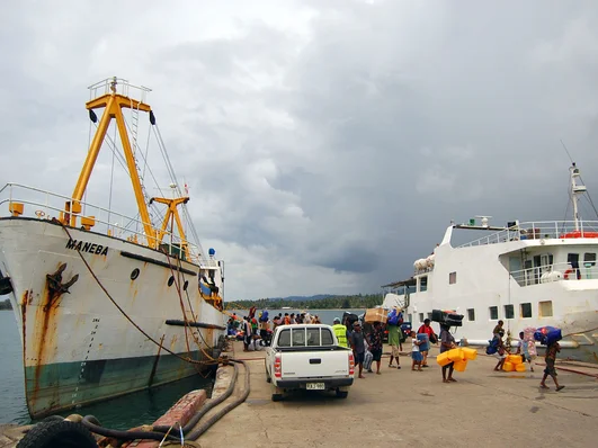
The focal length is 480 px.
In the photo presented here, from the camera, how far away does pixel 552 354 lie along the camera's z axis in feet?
33.5

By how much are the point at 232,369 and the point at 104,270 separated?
491cm

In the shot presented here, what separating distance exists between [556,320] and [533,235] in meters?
4.78

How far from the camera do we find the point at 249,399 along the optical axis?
32.7 feet

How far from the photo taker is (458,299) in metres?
21.0

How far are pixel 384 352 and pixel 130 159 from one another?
512 inches

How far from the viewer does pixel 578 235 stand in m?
17.9

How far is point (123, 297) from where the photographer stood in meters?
13.4

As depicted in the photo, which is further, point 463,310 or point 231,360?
point 463,310

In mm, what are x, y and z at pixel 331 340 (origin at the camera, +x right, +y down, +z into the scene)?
(696, 2475, 10095)

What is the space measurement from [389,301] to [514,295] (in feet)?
51.7

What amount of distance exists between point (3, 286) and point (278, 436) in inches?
352

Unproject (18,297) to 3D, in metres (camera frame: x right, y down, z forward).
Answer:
(-6.49, 1.71, 11.21)

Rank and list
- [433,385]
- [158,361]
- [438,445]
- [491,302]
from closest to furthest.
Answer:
[438,445]
[433,385]
[158,361]
[491,302]

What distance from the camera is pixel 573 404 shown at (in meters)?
8.78

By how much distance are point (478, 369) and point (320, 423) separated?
8.60 meters

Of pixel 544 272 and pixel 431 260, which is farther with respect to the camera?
pixel 431 260

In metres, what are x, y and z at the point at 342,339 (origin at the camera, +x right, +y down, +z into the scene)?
(1.33, 3.49, 14.36)

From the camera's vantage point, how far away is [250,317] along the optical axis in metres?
23.5

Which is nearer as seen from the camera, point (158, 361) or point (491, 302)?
point (158, 361)

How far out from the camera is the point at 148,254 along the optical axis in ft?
46.8

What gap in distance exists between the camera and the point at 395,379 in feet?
40.7

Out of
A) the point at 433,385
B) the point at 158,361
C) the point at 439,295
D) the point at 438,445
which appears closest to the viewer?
the point at 438,445
